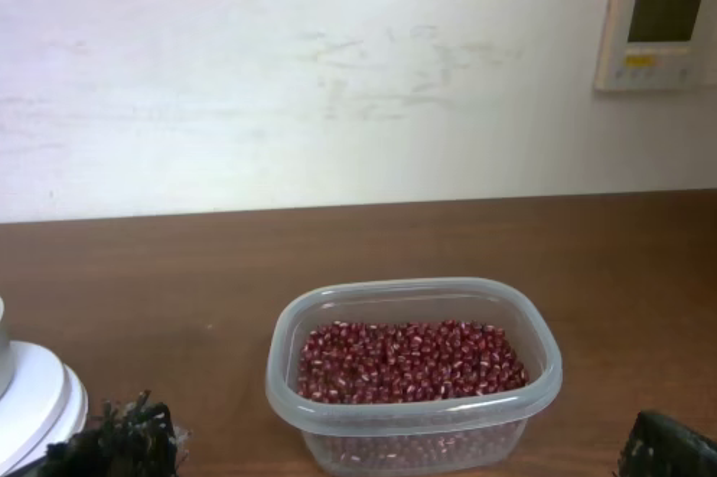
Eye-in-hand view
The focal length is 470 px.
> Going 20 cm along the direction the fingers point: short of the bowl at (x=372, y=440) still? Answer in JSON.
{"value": false}
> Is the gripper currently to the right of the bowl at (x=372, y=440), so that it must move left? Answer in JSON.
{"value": true}
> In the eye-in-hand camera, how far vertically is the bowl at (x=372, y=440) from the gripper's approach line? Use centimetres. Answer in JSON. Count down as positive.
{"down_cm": 11.5}
